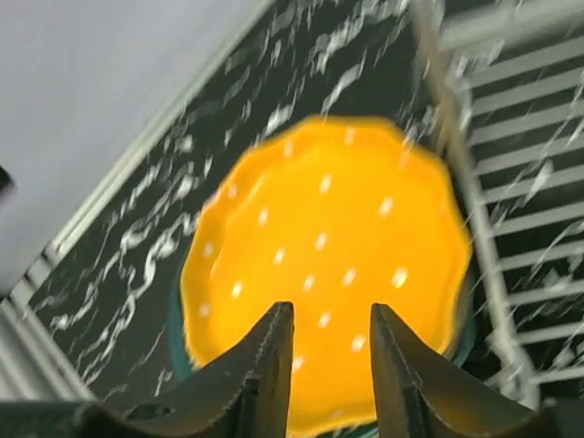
Tell me: the spot at pixel (234, 405) or the spot at pixel (472, 97), which is nearer the camera?
spot at pixel (234, 405)

dist the spot at pixel (190, 129) to the spot at pixel (404, 371)? I need it in centimeters. Digits only.
47.8

How far are the spot at pixel (69, 48) and the spot at pixel (472, 97) from each other? I need it in centimeters. Digits only.
39.5

Let me know whether the spot at pixel (69, 48) is farther from the camera than 100 cm. Reply YES or NO.
NO

Which one is closer to the lens, the spot at pixel (404, 371) or the spot at pixel (8, 104), in this image?
spot at pixel (404, 371)

